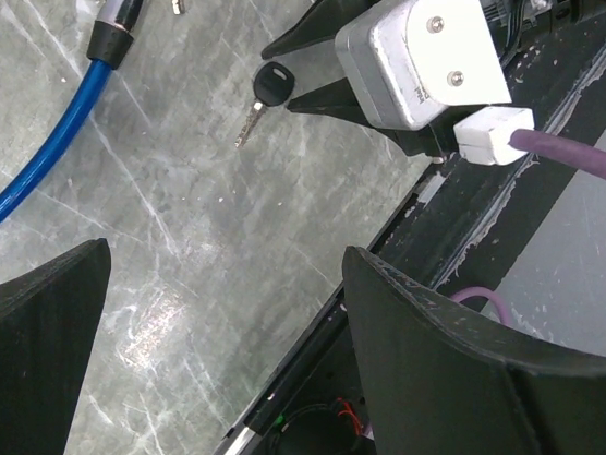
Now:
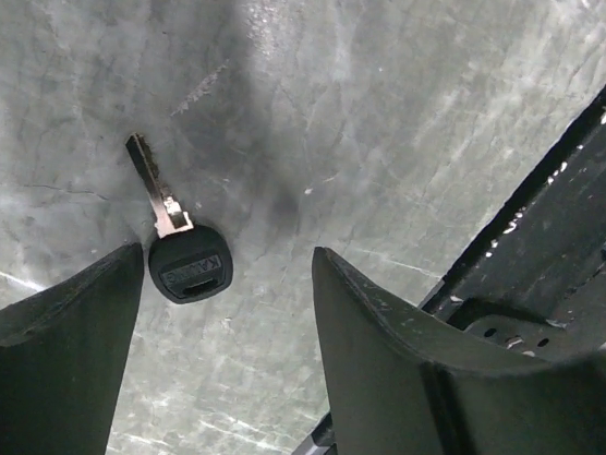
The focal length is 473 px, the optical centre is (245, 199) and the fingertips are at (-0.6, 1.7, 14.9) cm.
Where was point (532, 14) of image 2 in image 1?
[371, 155]
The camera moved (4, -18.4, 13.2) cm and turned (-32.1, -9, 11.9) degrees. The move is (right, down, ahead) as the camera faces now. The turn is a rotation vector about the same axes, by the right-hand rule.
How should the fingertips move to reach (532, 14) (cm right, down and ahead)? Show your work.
In image 1: (371, 155)
Lens distortion: small
Corrected for the turn = (371, 155) rotated by (32.1, 9, -11.9) degrees = (455, -225)
Disparity in y = -225 - 14 = -239 px
Pixels from centre = -225 - 199 = -424 px
Depth = (focal length · move down - pixels from centre · move ahead) / disparity = (473 · (-18.4) - (-424) · 13.2) / (-239) = (-8703.2 - (-5596.8)) / (-239) = -3106.4 / (-239) = 13.0 cm
Right of the camera = (x - centre x) · depth / focal length = (532 - 245) · 13.0 / 473 = 7.9 cm
Down from the camera = (y - centre y) · depth / focal length = (14 - 199) · 13.0 / 473 = -5.1 cm
From the fingertips = (right, down, depth) - fingertips = (7.9, -5.1, 13.0) - (-0.6, 1.7, 14.9) = (8.5, -6.8, -1.9) cm
Is that point where the fingertips would close? no
